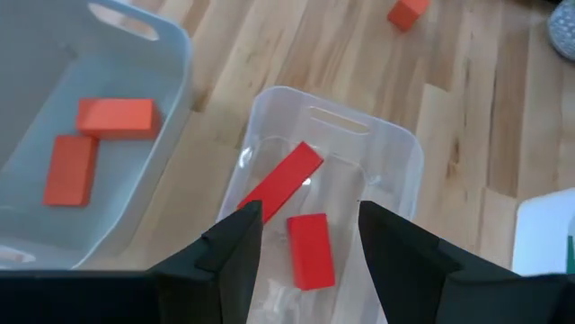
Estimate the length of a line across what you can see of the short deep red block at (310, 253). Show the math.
Physical size ~ 6.1 cm
Edges: (306, 215), (315, 289)
Apparent size = sqrt((315 - 306)**2 + (289 - 215)**2) = 75 px
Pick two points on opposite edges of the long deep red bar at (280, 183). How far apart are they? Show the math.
Physical size ~ 3.0 cm
Edges: (269, 173), (292, 195)
Apparent size = sqrt((292 - 269)**2 + (195 - 173)**2) = 32 px
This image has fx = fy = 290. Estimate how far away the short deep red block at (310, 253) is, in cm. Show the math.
Depth = focal length * physical size / apparent size = 290 * 6.1 / 75 = 23.6 cm
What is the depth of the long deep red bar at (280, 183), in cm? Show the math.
Depth = focal length * physical size / apparent size = 290 * 3.0 / 32 = 27.2 cm
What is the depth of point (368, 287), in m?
0.280
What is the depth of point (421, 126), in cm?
33.5
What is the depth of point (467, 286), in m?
0.054
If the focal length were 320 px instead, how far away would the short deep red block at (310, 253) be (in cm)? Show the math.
Depth = focal length * physical size / apparent size = 320 * 6.1 / 75 = 26.0 cm
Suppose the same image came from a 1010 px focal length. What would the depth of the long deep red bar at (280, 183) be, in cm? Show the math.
Depth = focal length * physical size / apparent size = 1010 * 3.0 / 32 = 94.7 cm
